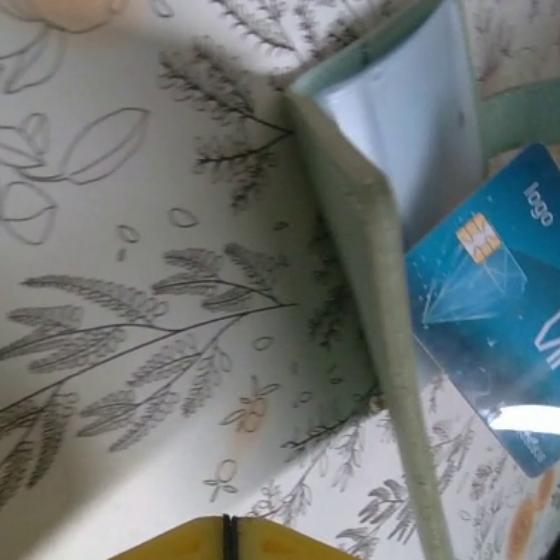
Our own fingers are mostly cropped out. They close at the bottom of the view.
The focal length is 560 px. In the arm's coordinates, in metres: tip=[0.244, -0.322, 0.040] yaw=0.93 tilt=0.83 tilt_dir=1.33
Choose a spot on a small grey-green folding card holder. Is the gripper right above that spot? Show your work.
Small grey-green folding card holder: at (400, 131)
Spot straight below the gripper: (141, 500)
Error right in the picture ~ 0.084 m
Error up in the picture ~ 0.080 m
Picture right, in the arm's axes = (cos(yaw), sin(yaw)) = (cos(0.93), sin(0.93)) = (0.598, 0.802)
Picture up, in the arm's axes = (-sin(yaw), cos(yaw)) = (-0.802, 0.598)
Move = error right * picture right + error up * picture up = 0.084 * (0.598, 0.802) + 0.080 * (-0.802, 0.598) = (-0.014, 0.115) m
New position = tip + move = (0.244, -0.322) + (-0.014, 0.115) = (0.230, -0.207) m
Length of the move = sqrt((-0.014)**2 + 0.115**2) = 0.116 m
Lined up (within 0.02 m)? 0.116 >= 0.02, so no
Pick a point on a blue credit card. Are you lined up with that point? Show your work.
Blue credit card: at (519, 290)
Spot straight below the gripper: (141, 500)
Error right in the picture ~ 0.098 m
Error up in the picture ~ 0.038 m
Picture right, in the arm's axes = (cos(yaw), sin(yaw)) = (cos(0.93), sin(0.93)) = (0.598, 0.802)
Picture up, in the arm's axes = (-sin(yaw), cos(yaw)) = (-0.802, 0.598)
Move = error right * picture right + error up * picture up = 0.098 * (0.598, 0.802) + 0.038 * (-0.802, 0.598) = (0.028, 0.101) m
New position = tip + move = (0.244, -0.322) + (0.028, 0.101) = (0.272, -0.221) m
Length of the move = sqrt(0.028**2 + 0.101**2) = 0.105 m
Lined up (within 0.02 m)? 0.105 >= 0.02, so no
